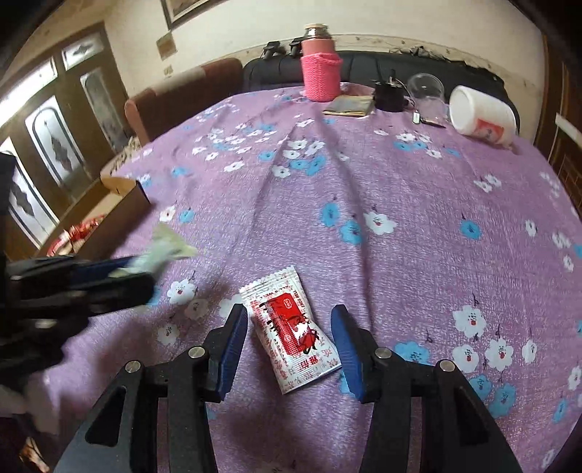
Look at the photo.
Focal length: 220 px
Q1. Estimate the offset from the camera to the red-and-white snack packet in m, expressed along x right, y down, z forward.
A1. (0.008, 0.056, 0.112)

